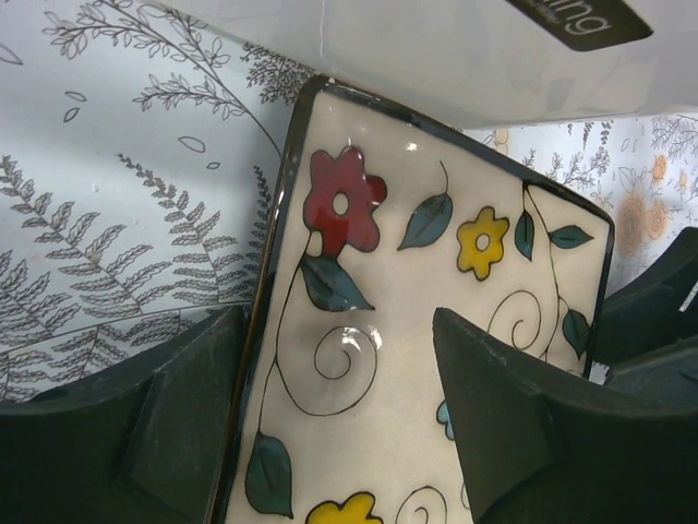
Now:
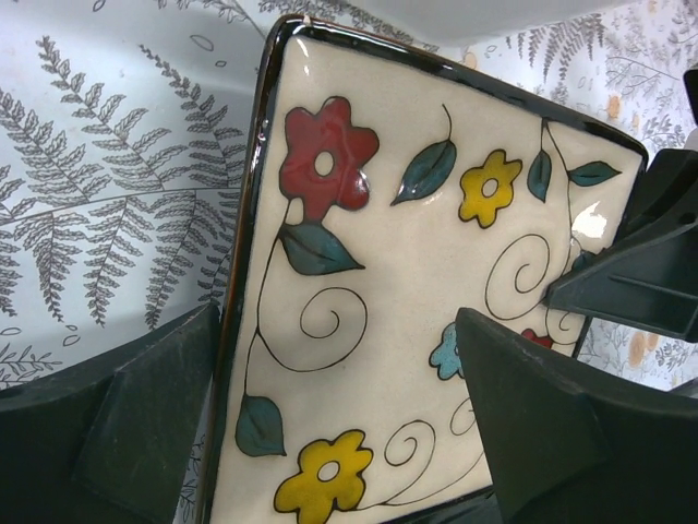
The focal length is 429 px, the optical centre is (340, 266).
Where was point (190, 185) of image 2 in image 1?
[173, 305]
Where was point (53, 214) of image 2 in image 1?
[9, 355]
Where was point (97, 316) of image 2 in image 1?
hidden
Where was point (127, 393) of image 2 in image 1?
on the gripper
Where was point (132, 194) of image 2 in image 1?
[105, 323]
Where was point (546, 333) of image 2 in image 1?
hidden
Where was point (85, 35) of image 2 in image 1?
[54, 149]
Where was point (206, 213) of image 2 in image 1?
hidden
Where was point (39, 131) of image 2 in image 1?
out of view
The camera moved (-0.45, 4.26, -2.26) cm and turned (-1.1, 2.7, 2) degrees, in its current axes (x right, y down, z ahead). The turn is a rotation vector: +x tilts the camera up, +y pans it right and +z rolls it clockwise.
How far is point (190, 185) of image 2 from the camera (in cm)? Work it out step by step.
Match in image 1: (173, 305)
Lens distortion: small
With the camera's turn undone = (173, 305) rotated by (1.1, -2.7, -2) degrees = (151, 304)
Disparity in y = 304 − 185 = 119 px
Pixels from centre = 304 − 266 = 38 px
Depth = (focal length × move down − pixels from centre × move ahead) ÷ disparity = (429 × 4.26 − 38 × (-2.26)) ÷ 119 = (1827.54 − (-85.88)) ÷ 119 = 1913.42 ÷ 119 = 16.1 cm
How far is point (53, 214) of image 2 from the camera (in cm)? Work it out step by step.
Match in image 1: (9, 355)
Lens distortion: small
With the camera's turn undone = (9, 355) rotated by (1.1, -2.7, -2) degrees = (-20, 362)
Disparity in y = 362 − 214 = 148 px
Pixels from centre = 362 − 266 = 96 px
Depth = (focal length × move down − pixels from centre × move ahead) ÷ disparity = (429 × 4.26 − 96 × (-2.26)) ÷ 148 = (1827.54 − (-216.96)) ÷ 148 = 2044.5 ÷ 148 = 13.8 cm
